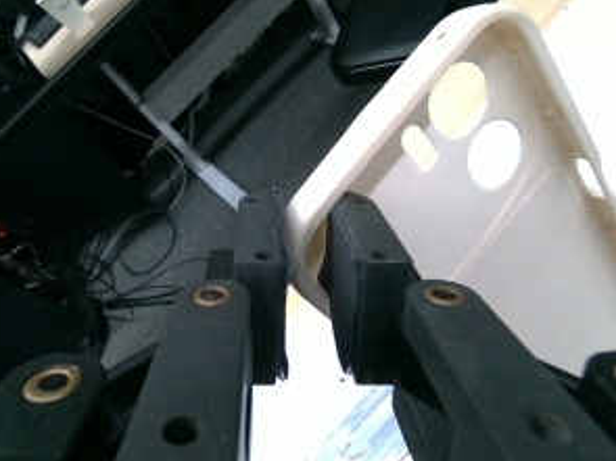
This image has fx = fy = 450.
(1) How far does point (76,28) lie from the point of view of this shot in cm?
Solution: 98.4
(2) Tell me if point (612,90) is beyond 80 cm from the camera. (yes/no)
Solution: No
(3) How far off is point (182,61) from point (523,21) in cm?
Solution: 154.2
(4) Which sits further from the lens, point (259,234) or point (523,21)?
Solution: point (523,21)
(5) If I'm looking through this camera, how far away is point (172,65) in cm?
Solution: 149.2
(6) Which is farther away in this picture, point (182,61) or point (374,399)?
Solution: point (182,61)
